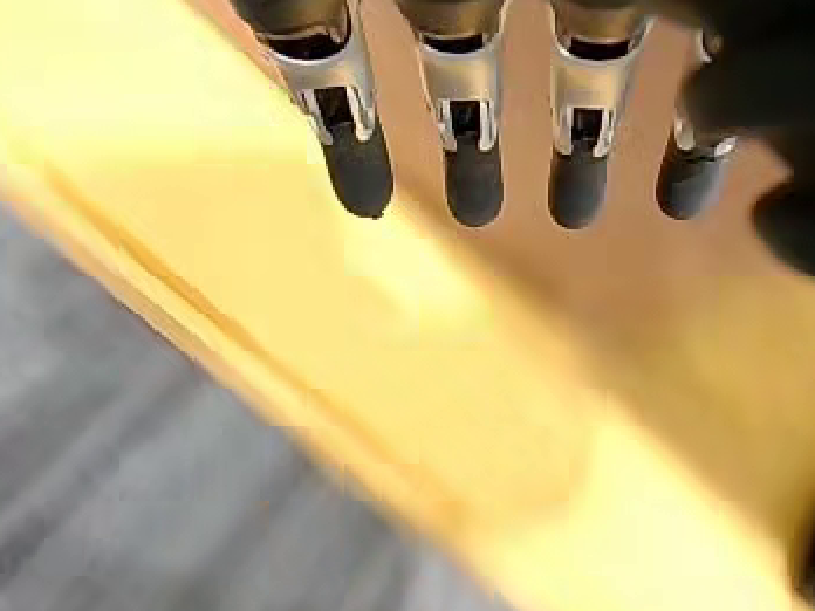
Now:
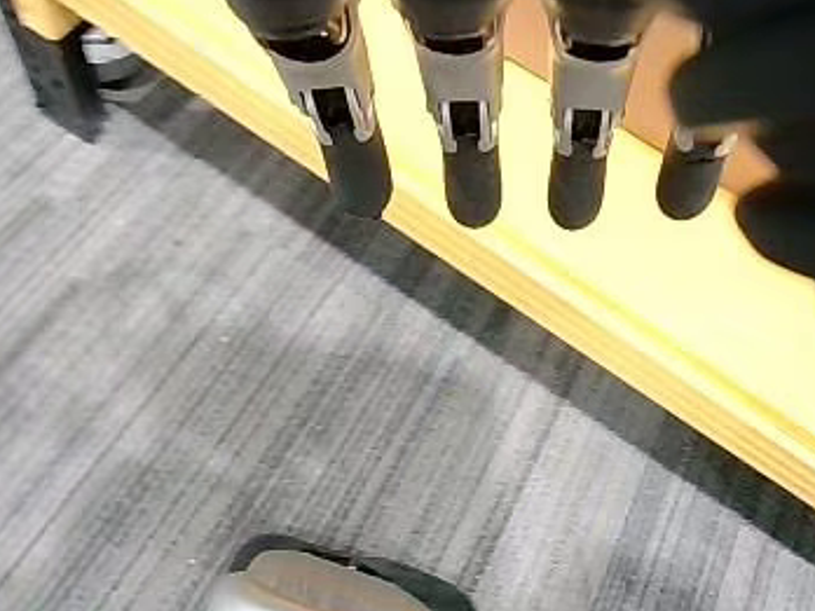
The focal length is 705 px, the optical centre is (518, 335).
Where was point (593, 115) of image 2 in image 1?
on the gripper
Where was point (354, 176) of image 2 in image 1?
on the gripper
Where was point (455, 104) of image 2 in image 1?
on the gripper
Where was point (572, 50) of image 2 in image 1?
on the gripper
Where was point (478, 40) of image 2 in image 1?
on the gripper
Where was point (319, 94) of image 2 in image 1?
on the gripper
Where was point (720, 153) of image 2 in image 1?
on the gripper
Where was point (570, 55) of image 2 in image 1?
on the gripper
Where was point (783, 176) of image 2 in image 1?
on the gripper
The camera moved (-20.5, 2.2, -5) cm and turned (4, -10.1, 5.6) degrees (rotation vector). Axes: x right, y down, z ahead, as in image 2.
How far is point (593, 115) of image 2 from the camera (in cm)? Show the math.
In image 1: it moves with the camera, so can't triangulate
Depth by eye ~ 14.5 cm
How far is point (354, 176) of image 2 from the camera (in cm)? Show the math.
In image 1: it moves with the camera, so can't triangulate
Depth by eye ~ 15.5 cm
